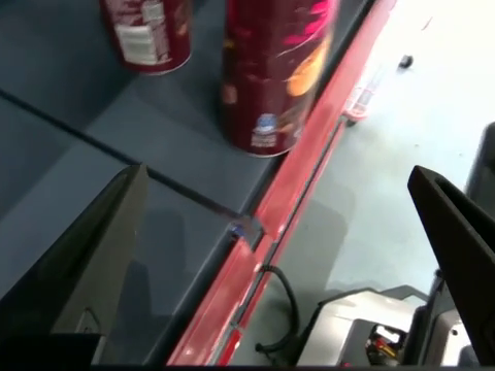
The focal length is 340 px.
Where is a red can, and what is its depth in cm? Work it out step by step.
Location: (149, 24)
Edge pixels: (112, 37), (190, 37)
Span in the image = 190 − 112 = 78 px
Real span ≈ 6.0 cm
Distance from the camera = focal length × real span / span in the image = 340 × 6.0 / 78 = 26.2 cm
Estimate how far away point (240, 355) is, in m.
1.032
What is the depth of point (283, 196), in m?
0.271
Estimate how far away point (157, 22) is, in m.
0.252
